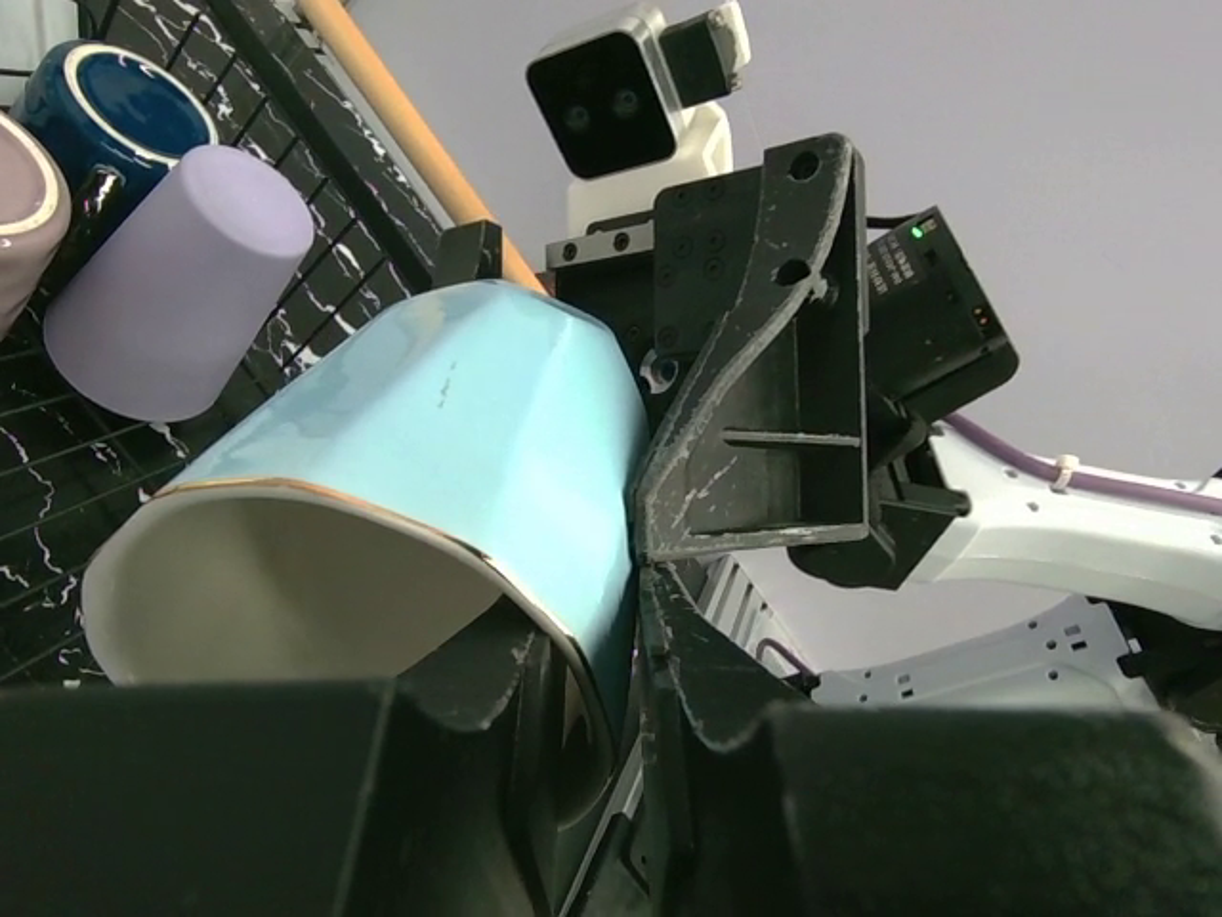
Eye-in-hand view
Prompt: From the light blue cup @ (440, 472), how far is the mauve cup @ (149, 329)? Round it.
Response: Approximately 0.31 metres

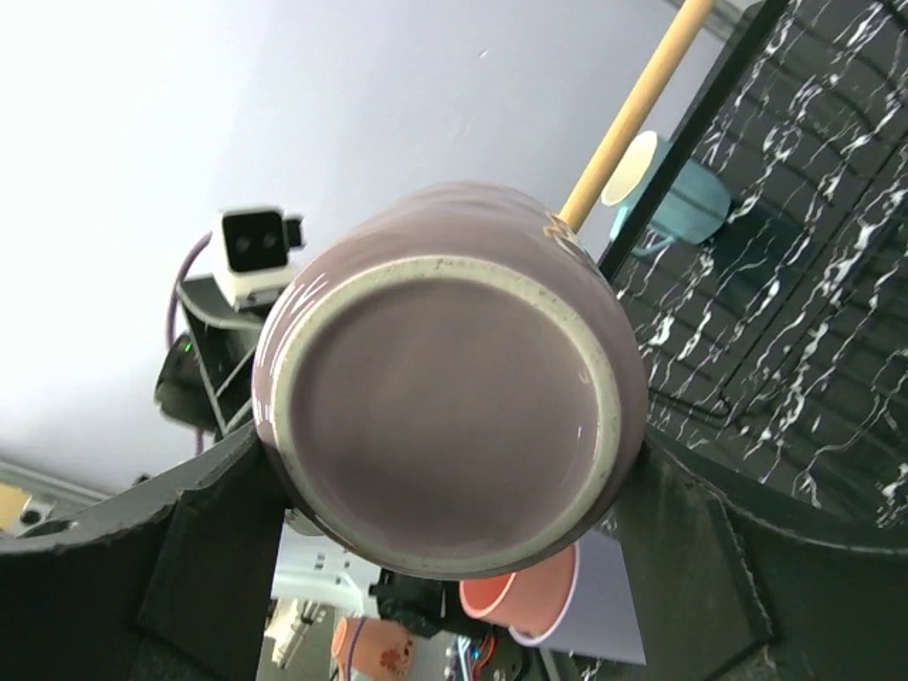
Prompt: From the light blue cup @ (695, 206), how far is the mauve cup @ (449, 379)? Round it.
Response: Approximately 0.52 metres

